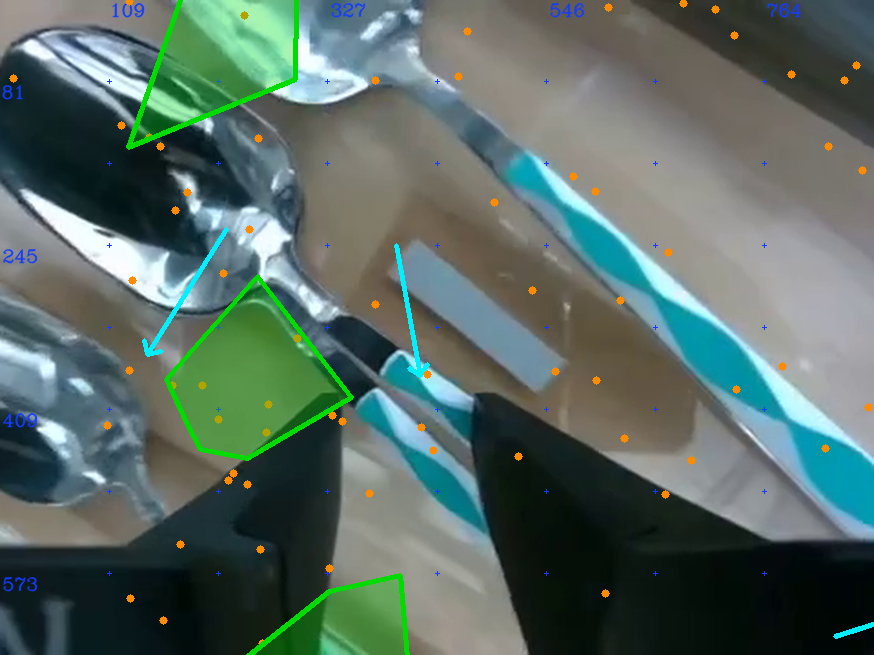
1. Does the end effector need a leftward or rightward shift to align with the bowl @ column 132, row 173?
left
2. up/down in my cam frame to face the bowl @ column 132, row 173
up
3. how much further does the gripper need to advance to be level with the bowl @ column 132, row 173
10 millimeters
